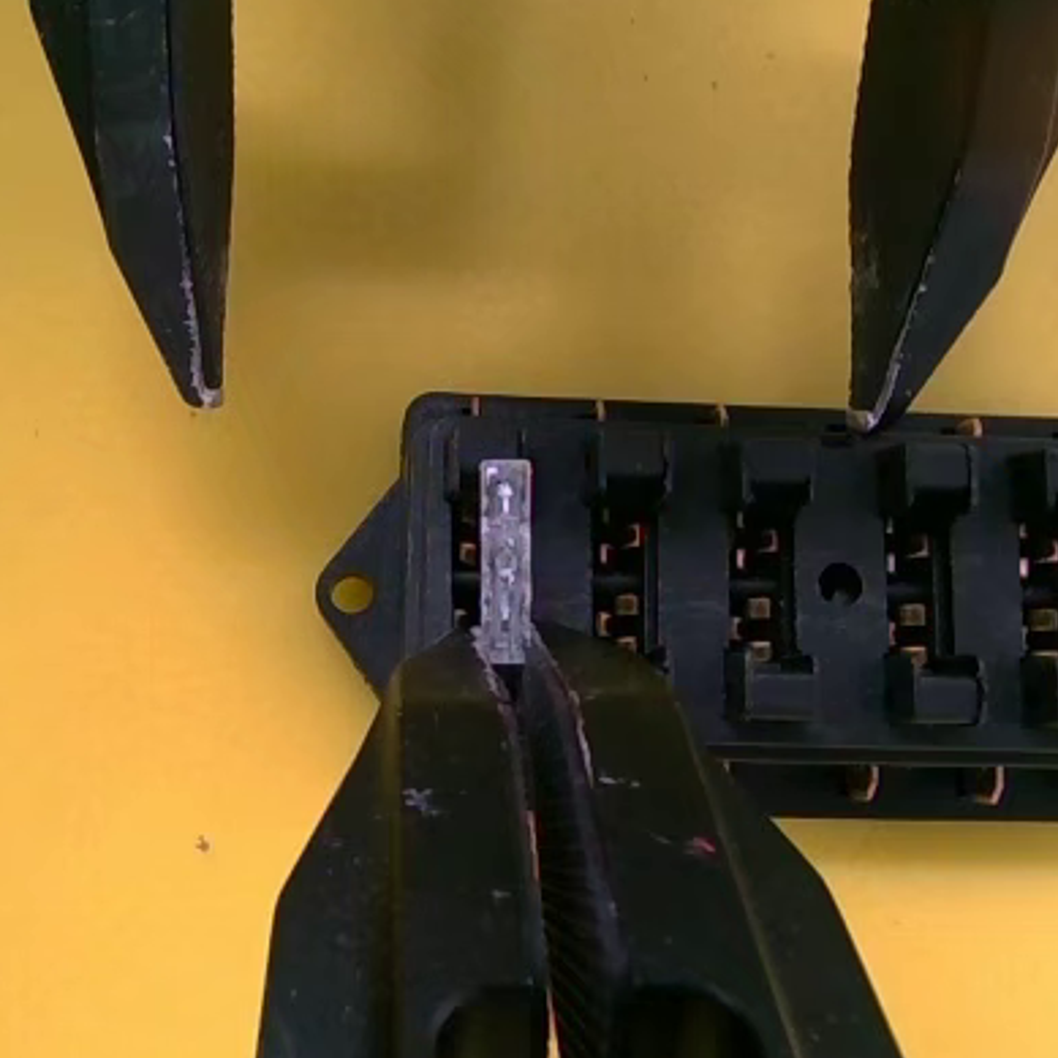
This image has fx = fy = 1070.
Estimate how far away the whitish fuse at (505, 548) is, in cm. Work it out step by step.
Actual size ≈ 2.0 cm
Opposite edges: (505, 461), (505, 662)
Size in the image = 662 − 461 = 201 px
Depth = focal length × actual size / size in the image = 1070 × 2.0 / 201 = 10.6 cm
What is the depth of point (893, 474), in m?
0.103
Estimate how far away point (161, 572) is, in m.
0.128
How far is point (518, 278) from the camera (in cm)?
13.5
